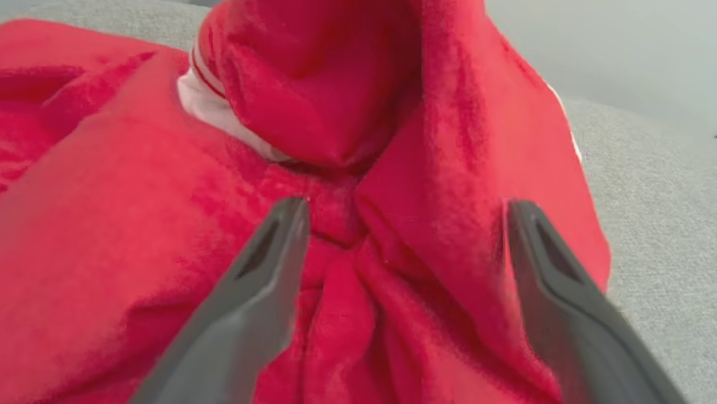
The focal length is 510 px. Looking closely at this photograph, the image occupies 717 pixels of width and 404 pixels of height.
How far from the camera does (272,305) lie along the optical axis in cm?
8.3

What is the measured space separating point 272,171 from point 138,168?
3.4cm

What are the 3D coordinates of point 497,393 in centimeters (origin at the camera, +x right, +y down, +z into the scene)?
(2.9, 4.0, 10.5)

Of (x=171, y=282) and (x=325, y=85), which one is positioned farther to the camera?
(x=325, y=85)

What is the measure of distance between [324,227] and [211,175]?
3.1 cm

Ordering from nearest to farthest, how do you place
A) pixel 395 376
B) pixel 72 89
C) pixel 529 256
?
pixel 529 256
pixel 395 376
pixel 72 89

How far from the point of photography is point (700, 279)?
293 mm

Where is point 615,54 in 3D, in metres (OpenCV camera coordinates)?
(0.377, -0.215, 0.697)

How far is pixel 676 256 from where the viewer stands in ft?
0.97

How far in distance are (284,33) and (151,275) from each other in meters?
0.06

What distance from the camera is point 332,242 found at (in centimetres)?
13.1

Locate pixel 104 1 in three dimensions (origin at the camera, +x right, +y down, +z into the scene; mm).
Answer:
(-126, -100, 248)

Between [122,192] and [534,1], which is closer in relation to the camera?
[122,192]

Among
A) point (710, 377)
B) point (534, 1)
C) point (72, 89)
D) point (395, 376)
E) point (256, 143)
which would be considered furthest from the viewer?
point (534, 1)

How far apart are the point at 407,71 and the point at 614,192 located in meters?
0.24

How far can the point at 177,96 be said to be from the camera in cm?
13.4

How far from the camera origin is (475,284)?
0.339ft

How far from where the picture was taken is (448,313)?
0.367 feet

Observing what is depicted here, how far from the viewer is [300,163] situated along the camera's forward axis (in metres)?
0.14

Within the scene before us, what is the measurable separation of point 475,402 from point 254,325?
0.05m

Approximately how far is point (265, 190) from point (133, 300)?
0.04 meters

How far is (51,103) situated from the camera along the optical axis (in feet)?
0.53

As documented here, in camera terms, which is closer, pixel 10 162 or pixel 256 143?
pixel 256 143
